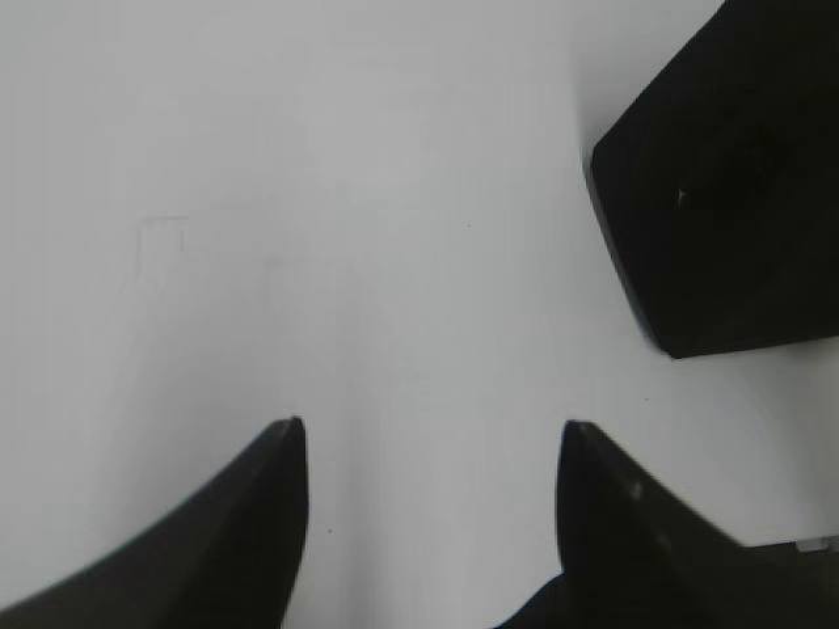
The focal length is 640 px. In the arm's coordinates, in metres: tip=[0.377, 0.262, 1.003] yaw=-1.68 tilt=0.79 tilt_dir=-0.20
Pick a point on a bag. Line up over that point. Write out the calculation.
Bag: at (728, 197)
Where the gripper would land: (385, 547)
Error right in the picture ≈ 0.161 m
Error up in the picture ≈ 0.159 m
Picture right, in the arm's axes = (cos(yaw), sin(yaw)) = (cos(-1.68), sin(-1.68)) = (-0.109, -0.994)
Picture up, in the arm's axes = (-sin(yaw), cos(yaw)) = (0.994, -0.109)
Move = error right × picture right + error up × picture up = 0.161 × (-0.109, -0.994) + 0.159 × (0.994, -0.109) = (0.140, -0.177) m
New position = tip + move = (0.377, 0.262) + (0.140, -0.177) = (0.517, 0.085) m
Length of the move = √(0.140² + (-0.177)²) = 0.226 m
Lined up to begin with (within 0.02 m)? 0.226 ≥ 0.02, so no
